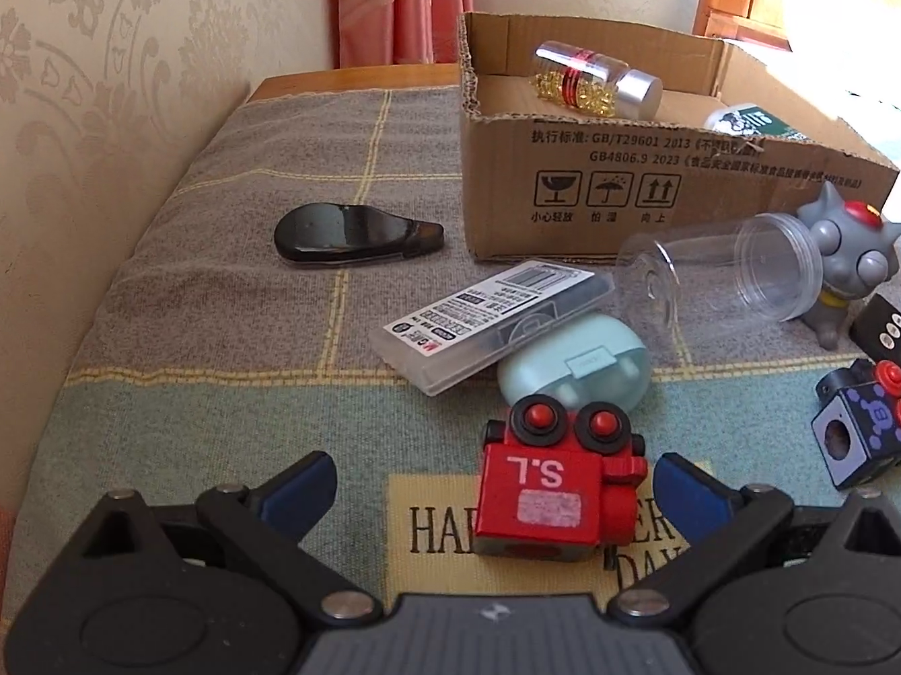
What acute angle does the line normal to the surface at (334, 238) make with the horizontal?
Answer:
roughly 85 deg
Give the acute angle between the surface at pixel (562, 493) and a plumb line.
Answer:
roughly 87 deg
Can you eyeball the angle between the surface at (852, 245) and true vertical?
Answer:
roughly 31 deg
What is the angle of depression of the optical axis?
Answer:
roughly 50 deg
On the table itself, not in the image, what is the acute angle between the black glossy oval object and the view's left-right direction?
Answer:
roughly 5 deg
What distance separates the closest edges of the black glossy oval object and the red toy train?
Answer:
roughly 0.11 m
